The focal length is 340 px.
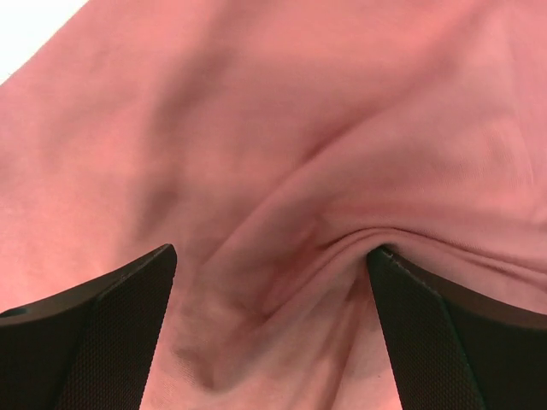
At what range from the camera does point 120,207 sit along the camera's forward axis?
15.8 centimetres

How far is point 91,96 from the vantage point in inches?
5.88

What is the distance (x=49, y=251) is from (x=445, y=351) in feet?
0.599

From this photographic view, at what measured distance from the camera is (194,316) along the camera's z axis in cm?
16.1

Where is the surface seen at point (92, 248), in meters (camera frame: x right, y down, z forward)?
(-0.090, 0.020, 0.166)

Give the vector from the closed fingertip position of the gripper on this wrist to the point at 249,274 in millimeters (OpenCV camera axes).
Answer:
(-9, 10, 2)

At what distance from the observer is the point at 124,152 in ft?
0.500

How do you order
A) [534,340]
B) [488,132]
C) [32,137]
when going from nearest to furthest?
[534,340]
[488,132]
[32,137]

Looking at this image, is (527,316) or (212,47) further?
(212,47)

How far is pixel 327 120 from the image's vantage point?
0.137 metres

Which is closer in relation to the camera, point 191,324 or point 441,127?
point 441,127

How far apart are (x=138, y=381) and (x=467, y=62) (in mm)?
162

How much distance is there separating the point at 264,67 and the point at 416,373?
0.122 m

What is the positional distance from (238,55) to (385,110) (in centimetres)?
6.3

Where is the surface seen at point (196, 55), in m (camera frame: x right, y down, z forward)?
(-0.032, -0.063, 0.138)

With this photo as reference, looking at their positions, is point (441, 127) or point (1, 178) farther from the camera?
point (1, 178)

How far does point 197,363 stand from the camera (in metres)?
0.163

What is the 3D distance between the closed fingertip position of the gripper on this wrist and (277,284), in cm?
1.5

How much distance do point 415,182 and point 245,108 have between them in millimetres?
76

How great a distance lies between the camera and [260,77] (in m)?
0.137

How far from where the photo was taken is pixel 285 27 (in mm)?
132

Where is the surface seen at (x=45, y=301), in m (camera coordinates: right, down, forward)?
(-0.059, 0.024, 0.086)

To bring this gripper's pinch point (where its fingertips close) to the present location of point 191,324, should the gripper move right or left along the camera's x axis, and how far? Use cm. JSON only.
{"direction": "left", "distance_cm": 3.9}

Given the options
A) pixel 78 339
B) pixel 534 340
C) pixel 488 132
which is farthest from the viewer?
pixel 488 132

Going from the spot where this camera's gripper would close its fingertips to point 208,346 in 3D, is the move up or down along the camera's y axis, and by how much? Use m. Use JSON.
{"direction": "down", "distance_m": 0.047}

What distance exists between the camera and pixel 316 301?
0.470 feet

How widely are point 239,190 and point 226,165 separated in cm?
1.2
